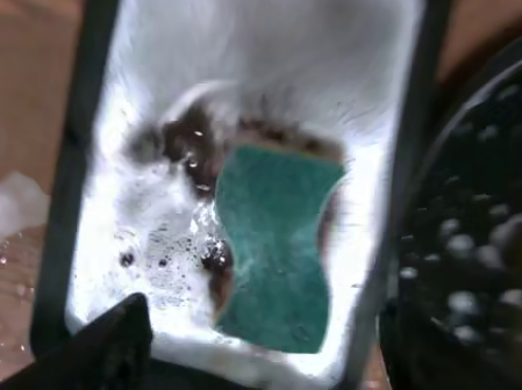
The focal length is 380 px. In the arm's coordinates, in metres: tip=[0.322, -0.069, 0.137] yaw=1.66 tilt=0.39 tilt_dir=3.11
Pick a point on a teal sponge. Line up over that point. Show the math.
Teal sponge: pixel (274, 245)
Spot straight below the gripper: (253, 225)
Offset right in the picture ~ 0.012 m
Offset up in the picture ~ -0.012 m
Picture right, in the arm's axes = (cos(yaw), sin(yaw)) = (cos(1.66), sin(1.66)) = (-0.089, 0.996)
Picture up, in the arm's axes = (-sin(yaw), cos(yaw)) = (-0.996, -0.089)
Move = offset right * picture right + offset up * picture up = 0.012 * (-0.089, 0.996) + (-0.012) * (-0.996, -0.089) = (0.011, 0.013) m
Goal = tip + move = (0.322, -0.069) + (0.011, 0.013) = (0.333, -0.056) m
Length of the move = sqrt(0.011**2 + 0.013**2) = 0.017 m
Lined up before the move (within 0.02 m)? 0.017 < 0.02, so yes
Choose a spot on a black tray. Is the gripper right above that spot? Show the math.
Black tray: pixel (520, 204)
Spot straight below the gripper: (253, 225)
Offset right in the picture ~ 0.172 m
Offset up in the picture ~ 0.011 m
Picture right, in the arm's axes = (cos(yaw), sin(yaw)) = (cos(1.66), sin(1.66)) = (-0.089, 0.996)
Picture up, in the arm's axes = (-sin(yaw), cos(yaw)) = (-0.996, -0.089)
Move = offset right * picture right + offset up * picture up = 0.172 * (-0.089, 0.996) + 0.011 * (-0.996, -0.089) = (-0.026, 0.170) m
Goal = tip + move = (0.322, -0.069) + (-0.026, 0.170) = (0.296, 0.101) m
Length of the move = sqrt((-0.026)**2 + 0.170**2) = 0.172 m
Lined up (within 0.02 m)? 0.172 >= 0.02, so no
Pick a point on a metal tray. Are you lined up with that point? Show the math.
Metal tray: pixel (379, 42)
Spot straight below the gripper: (253, 225)
Offset right in the picture ~ 0.073 m
Offset up in the picture ~ 0.108 m
Picture right, in the arm's axes = (cos(yaw), sin(yaw)) = (cos(1.66), sin(1.66)) = (-0.089, 0.996)
Picture up, in the arm's axes = (-sin(yaw), cos(yaw)) = (-0.996, -0.089)
Move = offset right * picture right + offset up * picture up = 0.073 * (-0.089, 0.996) + 0.108 * (-0.996, -0.089) = (-0.114, 0.063) m
Goal = tip + move = (0.322, -0.069) + (-0.114, 0.063) = (0.208, -0.006) m
Length of the move = sqrt((-0.114)**2 + 0.063**2) = 0.130 m
Lined up (within 0.02 m)? 0.130 >= 0.02, so no
